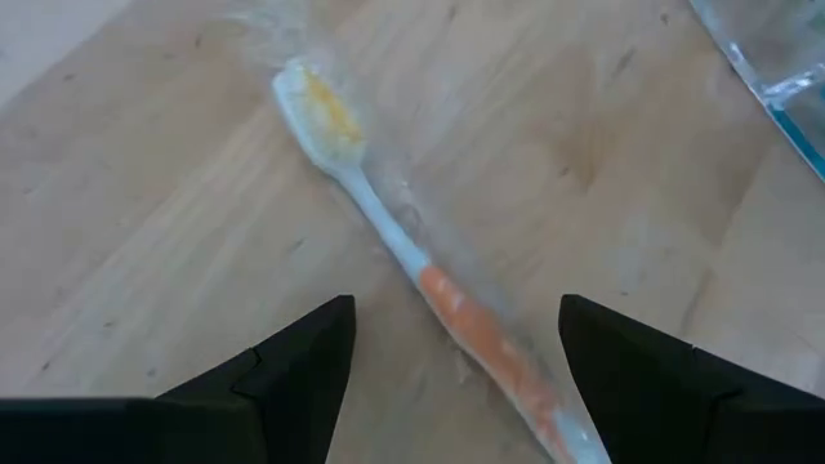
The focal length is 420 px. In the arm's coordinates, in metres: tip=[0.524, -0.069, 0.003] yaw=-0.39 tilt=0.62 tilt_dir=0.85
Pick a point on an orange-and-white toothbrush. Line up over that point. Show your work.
Orange-and-white toothbrush: pixel (386, 232)
Going straight down, the gripper lands at: (447, 310)
Offset right in the image ≈ -0.018 m
Offset up in the image ≈ 0.022 m
Image right, in the arm's axes = (cos(yaw), sin(yaw)) = (cos(-0.39), sin(-0.39)) = (0.925, -0.380)
Image up, in the arm's axes = (-sin(yaw), cos(yaw)) = (0.380, 0.925)
Move = offset right × image right + offset up × image up = -0.018 × (0.925, -0.380) + 0.022 × (0.380, 0.925) = (-0.008, 0.027) m
Goal = tip + move = (0.524, -0.069) + (-0.008, 0.027) = (0.516, -0.042) m
Length of the move = √((-0.008)² + 0.027²) = 0.028 m
Lined up before the move (within 0.02 m)? 0.028 ≥ 0.02, so no
